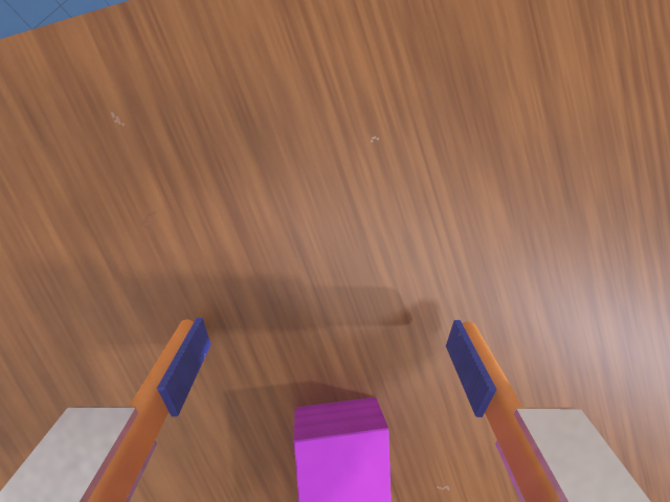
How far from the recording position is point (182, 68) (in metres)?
0.09

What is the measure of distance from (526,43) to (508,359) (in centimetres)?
11.6

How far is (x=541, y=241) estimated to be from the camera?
0.11 m

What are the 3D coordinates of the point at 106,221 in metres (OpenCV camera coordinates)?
(-0.073, -0.009, 0.090)

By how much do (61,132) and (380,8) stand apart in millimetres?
107

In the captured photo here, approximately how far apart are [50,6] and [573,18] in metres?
0.17

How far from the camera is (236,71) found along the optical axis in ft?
0.29

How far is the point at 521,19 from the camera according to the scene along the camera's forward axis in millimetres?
97

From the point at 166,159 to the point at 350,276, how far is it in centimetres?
7.1

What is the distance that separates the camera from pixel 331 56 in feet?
0.30

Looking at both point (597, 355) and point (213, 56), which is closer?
point (213, 56)

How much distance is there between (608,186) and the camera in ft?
0.36

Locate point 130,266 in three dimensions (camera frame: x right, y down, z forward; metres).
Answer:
(-0.067, 0.005, 0.092)

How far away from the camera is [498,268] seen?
107 millimetres

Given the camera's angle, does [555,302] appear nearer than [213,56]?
No

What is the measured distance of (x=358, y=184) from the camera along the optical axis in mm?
98

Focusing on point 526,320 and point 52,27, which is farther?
point 526,320
